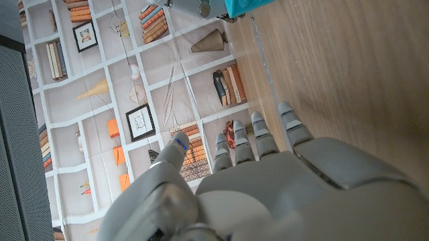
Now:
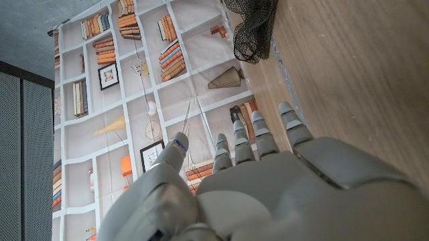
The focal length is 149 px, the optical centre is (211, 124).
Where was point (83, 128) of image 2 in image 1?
[64, 92]
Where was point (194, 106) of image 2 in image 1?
[178, 69]
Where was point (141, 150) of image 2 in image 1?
[127, 114]
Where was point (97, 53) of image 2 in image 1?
[69, 9]
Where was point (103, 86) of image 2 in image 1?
[80, 47]
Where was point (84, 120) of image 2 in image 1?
[64, 84]
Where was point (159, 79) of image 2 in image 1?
[141, 41]
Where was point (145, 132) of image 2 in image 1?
[130, 96]
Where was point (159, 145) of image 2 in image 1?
[145, 108]
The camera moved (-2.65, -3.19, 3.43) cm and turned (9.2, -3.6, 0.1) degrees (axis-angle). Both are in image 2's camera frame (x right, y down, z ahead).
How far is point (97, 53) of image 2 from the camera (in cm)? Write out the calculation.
In image 1: (69, 9)
Lens distortion: small, but non-square pixels can throw off triangulation
Depth by eye ≈ 71.0 cm
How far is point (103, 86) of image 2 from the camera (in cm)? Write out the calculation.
In image 1: (80, 47)
Lens distortion: small, but non-square pixels can throw off triangulation
Depth by eye ≈ 65.5 cm
